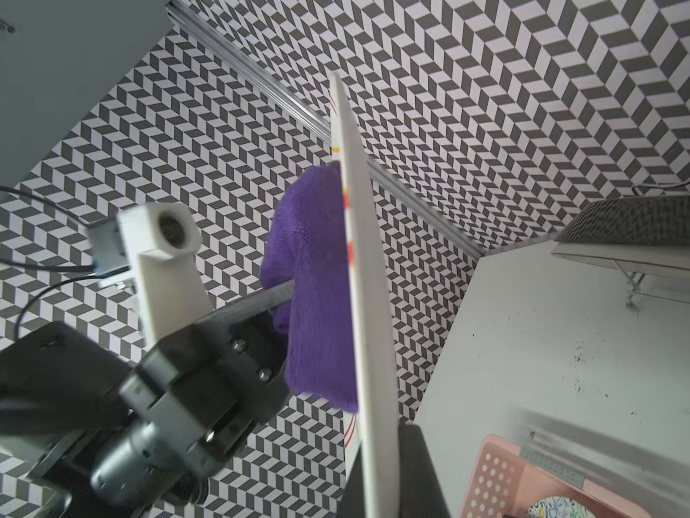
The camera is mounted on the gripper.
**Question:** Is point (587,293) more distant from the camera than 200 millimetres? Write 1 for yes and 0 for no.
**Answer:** 1

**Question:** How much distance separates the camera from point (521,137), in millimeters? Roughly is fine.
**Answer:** I'd estimate 473 millimetres.

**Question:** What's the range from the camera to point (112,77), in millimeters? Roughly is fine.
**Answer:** Depth: 610 millimetres.

